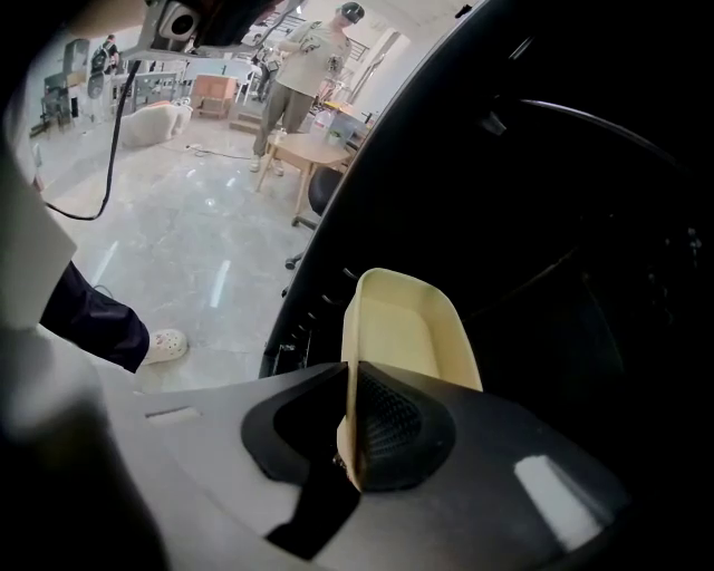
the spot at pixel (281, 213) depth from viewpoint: 115.0 cm
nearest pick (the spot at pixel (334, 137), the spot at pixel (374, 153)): the spot at pixel (374, 153)
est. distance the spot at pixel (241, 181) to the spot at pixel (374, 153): 158.0 cm
